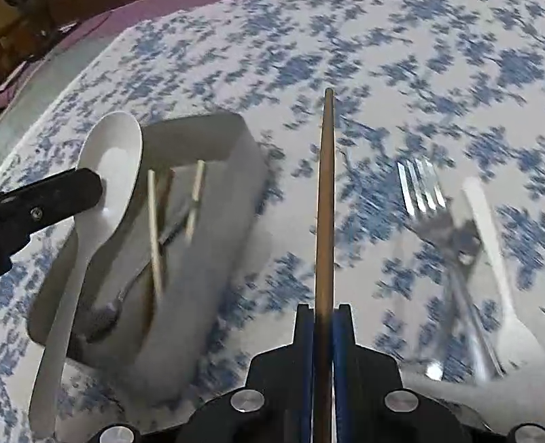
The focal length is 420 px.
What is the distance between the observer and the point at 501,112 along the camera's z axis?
0.965 feet

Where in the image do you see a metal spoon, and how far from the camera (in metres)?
(115,302), 0.308 metres

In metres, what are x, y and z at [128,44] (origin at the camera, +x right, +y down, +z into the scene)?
(-0.278, -0.326, 0.703)

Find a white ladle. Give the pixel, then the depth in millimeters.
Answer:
(529, 390), 166 millimeters

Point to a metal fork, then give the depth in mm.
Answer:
[424,186], 277 mm

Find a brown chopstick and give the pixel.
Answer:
(325, 200)

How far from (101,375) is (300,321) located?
0.17m

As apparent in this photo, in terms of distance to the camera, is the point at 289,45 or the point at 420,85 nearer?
the point at 420,85

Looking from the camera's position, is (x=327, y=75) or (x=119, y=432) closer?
(x=119, y=432)

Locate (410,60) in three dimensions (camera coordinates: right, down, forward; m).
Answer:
(0.133, -0.159, 0.376)

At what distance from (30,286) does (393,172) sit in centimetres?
35.2

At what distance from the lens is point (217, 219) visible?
26.7cm

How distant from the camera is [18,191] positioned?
15.7cm

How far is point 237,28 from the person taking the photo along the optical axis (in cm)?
56.2

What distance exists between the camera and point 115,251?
1.117ft

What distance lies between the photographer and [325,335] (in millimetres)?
116

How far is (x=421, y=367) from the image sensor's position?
0.667 feet

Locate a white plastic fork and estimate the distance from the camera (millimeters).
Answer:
(495, 247), 228 millimeters

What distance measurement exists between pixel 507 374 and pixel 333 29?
1.403 ft

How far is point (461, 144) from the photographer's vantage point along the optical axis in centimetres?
28.8

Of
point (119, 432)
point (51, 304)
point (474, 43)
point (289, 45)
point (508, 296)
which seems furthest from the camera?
point (289, 45)

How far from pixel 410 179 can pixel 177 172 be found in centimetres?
21.1

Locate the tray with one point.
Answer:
(217, 274)
